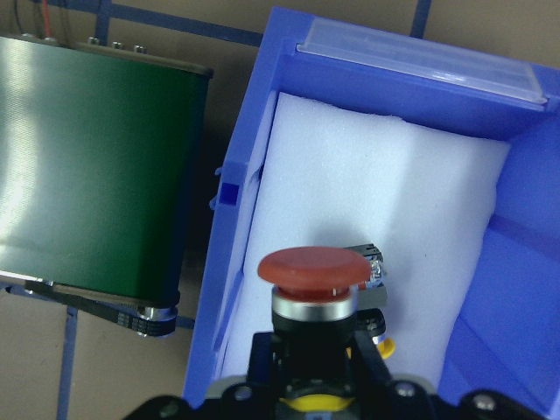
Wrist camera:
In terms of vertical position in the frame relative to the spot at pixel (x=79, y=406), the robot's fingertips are further up.
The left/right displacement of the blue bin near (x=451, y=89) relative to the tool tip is 9 cm to the right.
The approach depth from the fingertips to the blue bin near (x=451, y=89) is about 11 cm.
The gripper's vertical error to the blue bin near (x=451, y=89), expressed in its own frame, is 12 cm up.
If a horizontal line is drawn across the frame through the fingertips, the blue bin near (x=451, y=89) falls above it.
